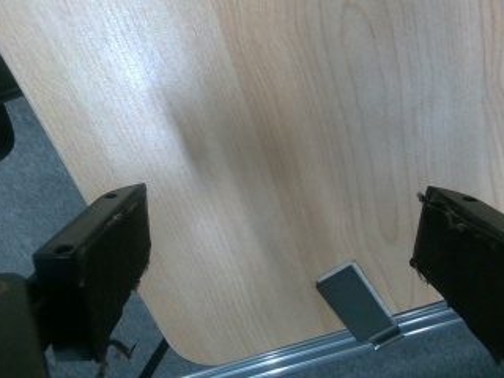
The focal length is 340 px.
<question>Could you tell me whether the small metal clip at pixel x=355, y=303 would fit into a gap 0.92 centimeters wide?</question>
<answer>nope</answer>
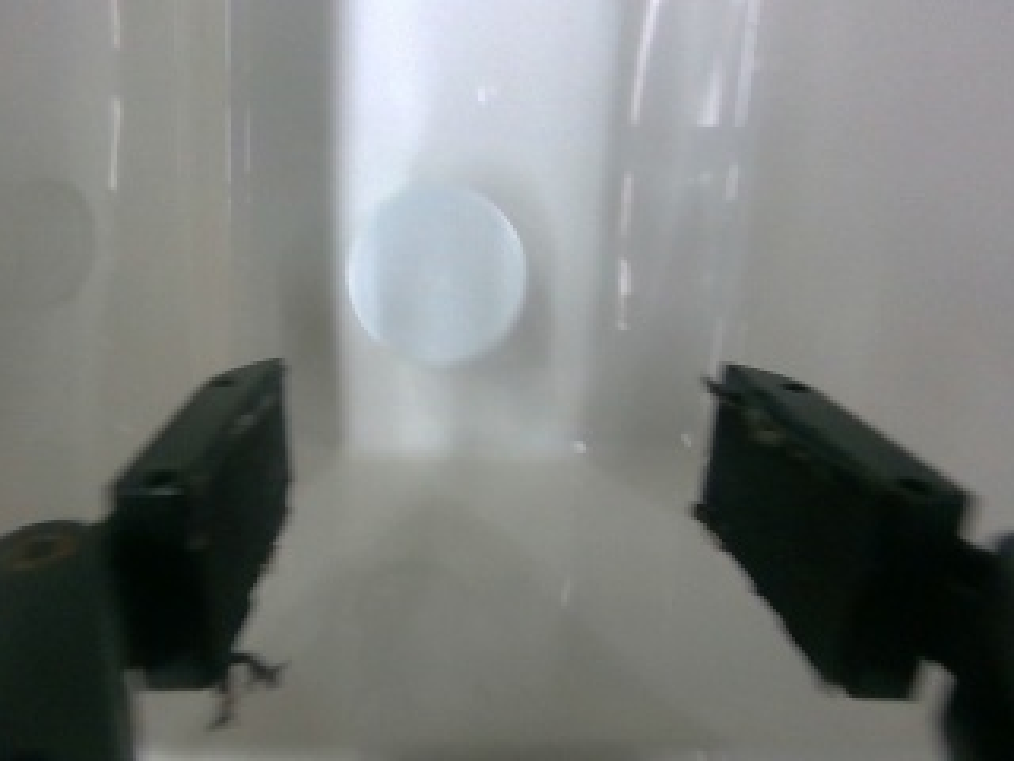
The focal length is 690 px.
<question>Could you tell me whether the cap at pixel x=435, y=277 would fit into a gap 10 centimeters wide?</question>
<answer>yep</answer>
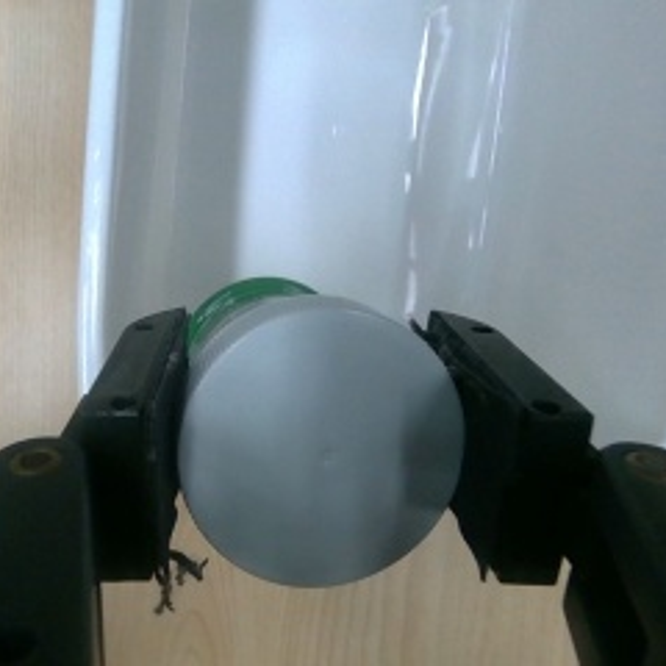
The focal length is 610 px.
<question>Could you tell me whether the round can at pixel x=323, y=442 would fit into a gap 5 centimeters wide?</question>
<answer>yep</answer>
